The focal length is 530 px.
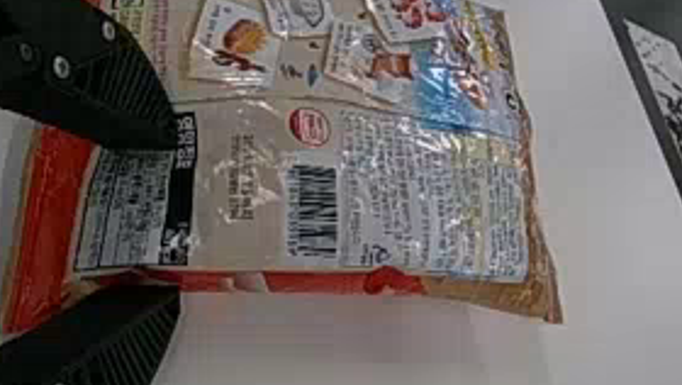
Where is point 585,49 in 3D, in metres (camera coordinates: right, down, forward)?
(0.211, -0.123, 0.458)

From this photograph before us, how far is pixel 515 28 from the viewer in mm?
418

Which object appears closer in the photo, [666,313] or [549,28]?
[666,313]

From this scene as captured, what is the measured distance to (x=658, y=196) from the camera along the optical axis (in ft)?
1.313

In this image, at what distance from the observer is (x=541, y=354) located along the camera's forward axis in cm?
26.8

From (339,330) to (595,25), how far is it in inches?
16.32

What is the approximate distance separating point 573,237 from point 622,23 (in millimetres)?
2613

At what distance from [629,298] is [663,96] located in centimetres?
242.7

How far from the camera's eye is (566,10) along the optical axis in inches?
18.68

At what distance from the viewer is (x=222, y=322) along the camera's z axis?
0.201 meters

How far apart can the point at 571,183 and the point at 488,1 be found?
162 mm

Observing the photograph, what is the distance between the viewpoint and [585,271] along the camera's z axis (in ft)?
1.036

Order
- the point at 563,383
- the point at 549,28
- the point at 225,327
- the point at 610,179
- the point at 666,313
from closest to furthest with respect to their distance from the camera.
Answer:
the point at 225,327
the point at 563,383
the point at 666,313
the point at 610,179
the point at 549,28

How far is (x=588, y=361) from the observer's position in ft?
0.920

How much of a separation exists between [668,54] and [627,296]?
2.783m

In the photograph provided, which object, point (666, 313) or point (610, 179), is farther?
point (610, 179)

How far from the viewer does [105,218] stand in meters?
0.182

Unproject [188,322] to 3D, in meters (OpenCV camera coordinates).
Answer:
(-0.057, 0.049, 0.196)

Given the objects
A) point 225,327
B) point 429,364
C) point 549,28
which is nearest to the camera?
point 225,327

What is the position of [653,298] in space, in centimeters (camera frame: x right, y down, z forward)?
(20.4, 6.9, 33.5)

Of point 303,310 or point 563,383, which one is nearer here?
point 303,310

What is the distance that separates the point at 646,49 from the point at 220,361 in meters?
2.837

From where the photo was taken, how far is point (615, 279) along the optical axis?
0.326 metres
